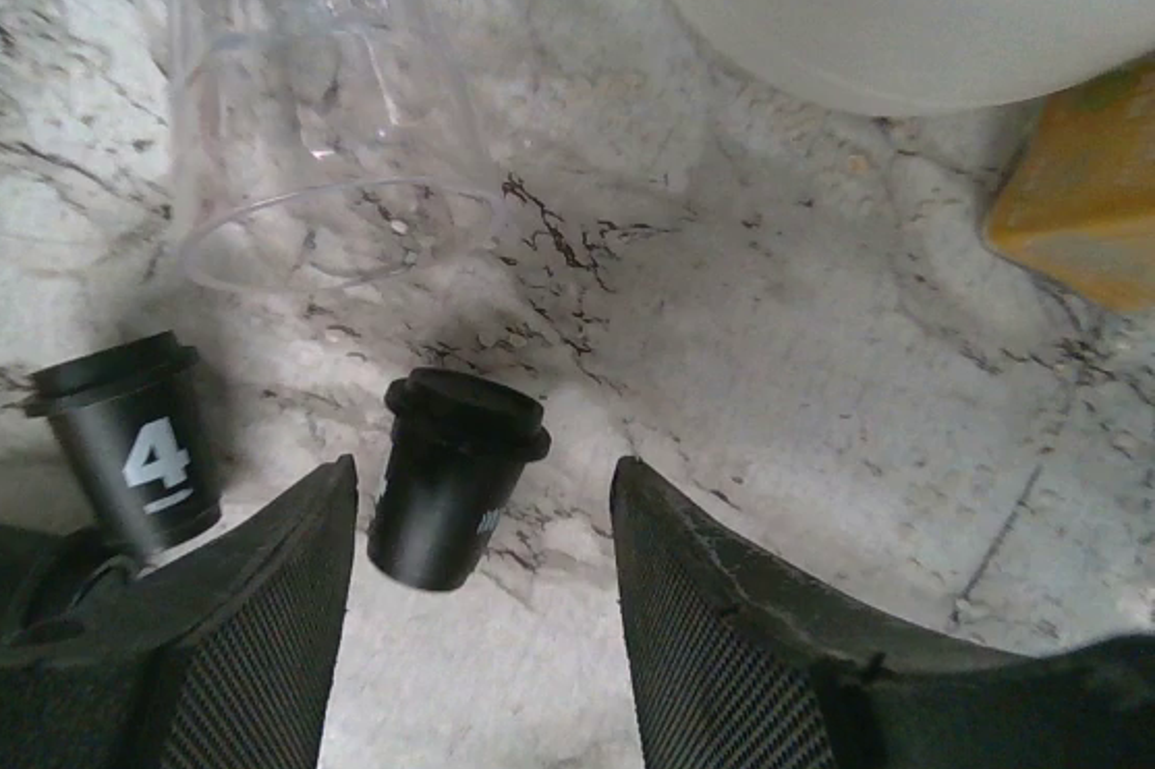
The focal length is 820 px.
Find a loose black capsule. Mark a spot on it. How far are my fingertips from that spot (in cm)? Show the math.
Where the fingertips would meet: at (465, 485), depth ≈ 14.9 cm
Loose black capsule: at (451, 477), depth ≈ 16.4 cm
Ahead = object depth - fingertip depth = 16.4 - 14.9 = 1.5 cm
Right of the fingertips ≈ -0.4 cm
Down from the fingertips ≈ 0.0 cm
Straight-line distance = √(ahead² + right² + down²) = √(1.5² + (-0.4)² + 0.0²) = 1.6 cm
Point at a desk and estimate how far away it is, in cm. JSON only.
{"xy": [824, 361], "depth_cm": 19.6}
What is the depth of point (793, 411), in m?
0.197
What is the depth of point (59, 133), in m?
0.188
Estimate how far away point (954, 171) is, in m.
0.195
